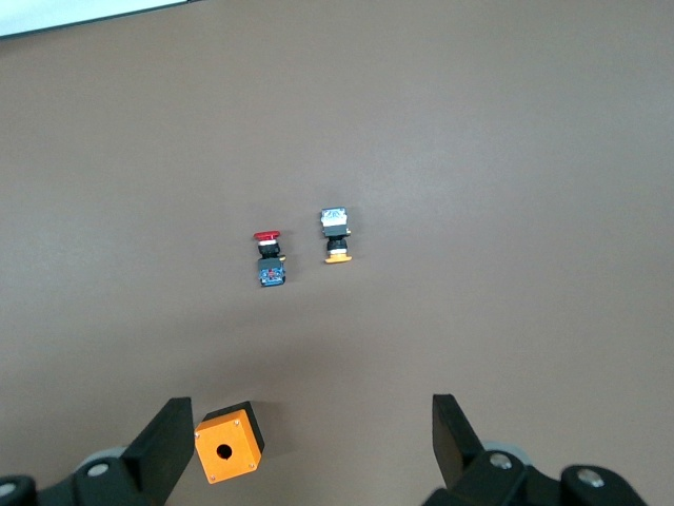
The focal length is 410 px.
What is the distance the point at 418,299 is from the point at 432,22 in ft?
1.321

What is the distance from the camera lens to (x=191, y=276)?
24.05 inches

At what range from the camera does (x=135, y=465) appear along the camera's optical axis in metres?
0.113

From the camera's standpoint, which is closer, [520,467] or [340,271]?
[520,467]

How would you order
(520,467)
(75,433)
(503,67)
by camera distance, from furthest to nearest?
1. (75,433)
2. (503,67)
3. (520,467)

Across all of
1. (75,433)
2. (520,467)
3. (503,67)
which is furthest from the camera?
(75,433)

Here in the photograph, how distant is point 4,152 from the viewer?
602 millimetres

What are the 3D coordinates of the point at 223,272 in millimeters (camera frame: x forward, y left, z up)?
(610, 173, -27)

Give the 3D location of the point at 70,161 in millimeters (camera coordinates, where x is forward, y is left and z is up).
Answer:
(602, 402, 138)

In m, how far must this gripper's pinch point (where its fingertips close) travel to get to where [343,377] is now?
0.471

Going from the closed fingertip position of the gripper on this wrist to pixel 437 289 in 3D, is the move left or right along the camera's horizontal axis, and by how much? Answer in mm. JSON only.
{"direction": "right", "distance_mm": 157}

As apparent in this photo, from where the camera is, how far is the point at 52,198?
60.5 centimetres

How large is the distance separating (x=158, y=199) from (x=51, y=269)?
0.197 meters

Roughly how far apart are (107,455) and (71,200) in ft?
2.018

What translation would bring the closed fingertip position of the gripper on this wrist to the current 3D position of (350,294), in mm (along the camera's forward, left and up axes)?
(445, -27, 0)

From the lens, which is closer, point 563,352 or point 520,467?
point 520,467

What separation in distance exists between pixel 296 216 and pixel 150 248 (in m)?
0.225

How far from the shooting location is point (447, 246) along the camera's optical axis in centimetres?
60.3

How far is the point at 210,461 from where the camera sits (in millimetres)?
562

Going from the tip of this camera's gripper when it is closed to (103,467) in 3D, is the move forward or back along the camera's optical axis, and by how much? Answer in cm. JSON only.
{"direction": "back", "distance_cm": 5.9}

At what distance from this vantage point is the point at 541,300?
605 mm

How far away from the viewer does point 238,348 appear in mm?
616

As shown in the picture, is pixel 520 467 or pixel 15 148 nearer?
pixel 520 467

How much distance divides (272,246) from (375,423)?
311 millimetres

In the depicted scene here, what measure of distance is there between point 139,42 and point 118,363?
47.9 centimetres

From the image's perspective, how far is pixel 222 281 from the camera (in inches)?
24.05

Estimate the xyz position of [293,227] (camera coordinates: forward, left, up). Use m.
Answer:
(0.605, 0.068, 0.041)
